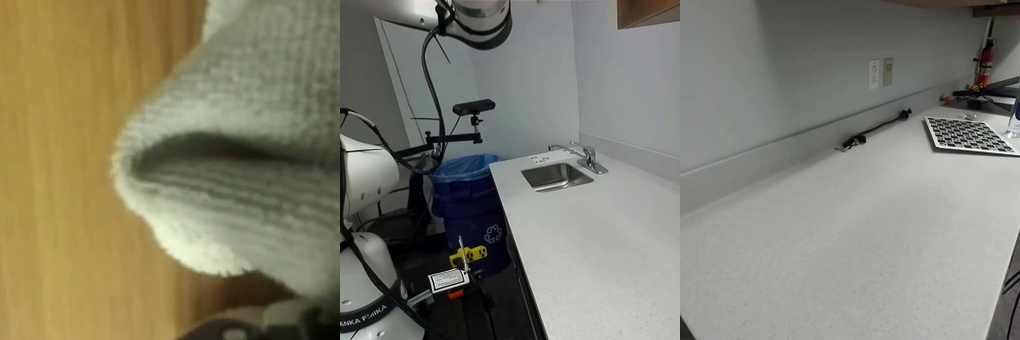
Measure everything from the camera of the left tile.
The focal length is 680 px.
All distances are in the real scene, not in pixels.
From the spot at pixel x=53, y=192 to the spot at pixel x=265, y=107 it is 91 mm.
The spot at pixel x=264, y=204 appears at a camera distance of 123 mm.
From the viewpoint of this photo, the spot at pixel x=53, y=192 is 195 mm away.
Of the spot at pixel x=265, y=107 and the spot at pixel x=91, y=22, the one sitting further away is the spot at pixel x=91, y=22.
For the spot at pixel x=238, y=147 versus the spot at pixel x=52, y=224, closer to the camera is the spot at pixel x=238, y=147.
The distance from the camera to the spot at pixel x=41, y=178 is 195 mm.
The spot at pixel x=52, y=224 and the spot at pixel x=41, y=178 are 14 mm apart.
